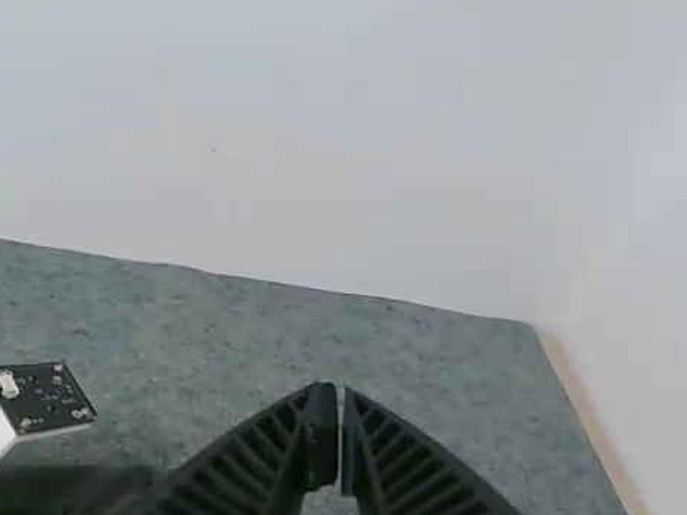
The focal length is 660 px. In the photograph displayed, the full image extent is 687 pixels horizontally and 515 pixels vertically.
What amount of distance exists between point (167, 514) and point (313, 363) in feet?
1.63

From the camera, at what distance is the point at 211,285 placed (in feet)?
2.03

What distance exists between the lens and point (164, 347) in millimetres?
542

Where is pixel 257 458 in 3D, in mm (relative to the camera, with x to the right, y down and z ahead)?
(-14, 32, 107)

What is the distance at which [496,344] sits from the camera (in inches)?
27.38

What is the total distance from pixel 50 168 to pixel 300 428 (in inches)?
19.13

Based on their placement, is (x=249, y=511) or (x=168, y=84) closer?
(x=249, y=511)

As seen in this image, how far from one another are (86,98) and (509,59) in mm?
320

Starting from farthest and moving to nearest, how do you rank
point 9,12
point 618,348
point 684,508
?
point 618,348, point 684,508, point 9,12

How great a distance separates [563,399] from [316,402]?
596mm

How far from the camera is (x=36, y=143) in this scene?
1.712ft

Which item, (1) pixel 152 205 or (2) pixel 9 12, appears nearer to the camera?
(2) pixel 9 12

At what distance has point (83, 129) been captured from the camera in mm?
519

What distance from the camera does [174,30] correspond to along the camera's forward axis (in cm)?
48.0

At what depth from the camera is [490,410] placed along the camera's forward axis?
24.16 inches

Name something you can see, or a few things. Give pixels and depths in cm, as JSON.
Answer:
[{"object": "wall", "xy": [339, 73], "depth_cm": 51.5}]

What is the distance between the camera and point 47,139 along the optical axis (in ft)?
1.71

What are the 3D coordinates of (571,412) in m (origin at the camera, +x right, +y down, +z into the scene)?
(0.230, 0.156, 0.652)
